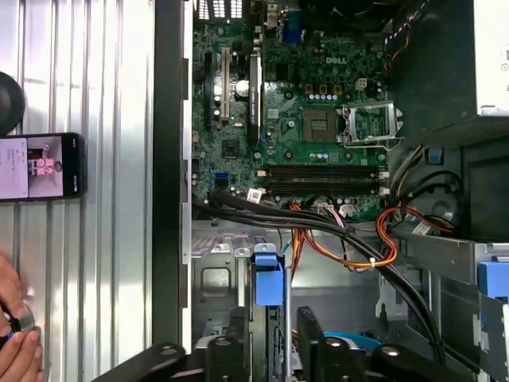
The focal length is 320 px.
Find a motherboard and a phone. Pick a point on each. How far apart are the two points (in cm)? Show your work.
Motherboard: pixel (299, 159), depth ≈ 38.8 cm
Phone: pixel (41, 165), depth ≈ 37.3 cm
Offset in the image plane ≈ 31.0 cm
Depth offset = 38.8 - 37.3 = 1.5 cm
Distance = √(offset in the image plane² + depth offset²) = √(31.0² + 1.5²) = 31.0 cm
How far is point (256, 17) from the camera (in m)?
0.364
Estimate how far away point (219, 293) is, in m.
0.391
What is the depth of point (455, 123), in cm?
28.3
